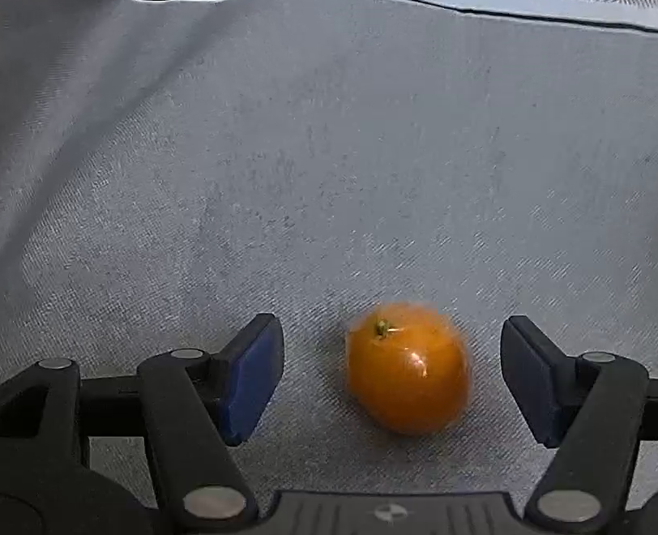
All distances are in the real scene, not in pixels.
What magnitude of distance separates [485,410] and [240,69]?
0.180 meters

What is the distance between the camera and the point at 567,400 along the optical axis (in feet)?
0.318

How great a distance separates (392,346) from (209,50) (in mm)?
186

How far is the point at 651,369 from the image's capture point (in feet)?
0.619

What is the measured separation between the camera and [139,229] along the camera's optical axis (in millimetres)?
218

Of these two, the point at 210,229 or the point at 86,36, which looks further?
the point at 86,36

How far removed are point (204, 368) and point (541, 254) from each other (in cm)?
15.2

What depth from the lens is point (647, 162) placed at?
0.793 ft

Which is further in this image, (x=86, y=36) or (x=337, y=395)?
(x=86, y=36)

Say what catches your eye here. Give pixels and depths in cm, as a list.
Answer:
- small citrus fruit (408, 369): 14.7 cm
- grey cloth (412, 158): 24.0 cm

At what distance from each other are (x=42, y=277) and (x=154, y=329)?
0.050m

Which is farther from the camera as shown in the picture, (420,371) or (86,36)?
(86,36)

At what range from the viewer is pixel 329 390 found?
0.616 feet

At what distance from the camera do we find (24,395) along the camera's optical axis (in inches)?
3.49

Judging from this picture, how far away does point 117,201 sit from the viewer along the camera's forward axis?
0.224 meters

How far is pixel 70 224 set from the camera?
8.57 inches

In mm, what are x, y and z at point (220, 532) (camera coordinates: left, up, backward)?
(13, -30, -63)

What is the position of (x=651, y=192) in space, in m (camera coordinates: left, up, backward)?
(-0.138, 0.029, -0.232)
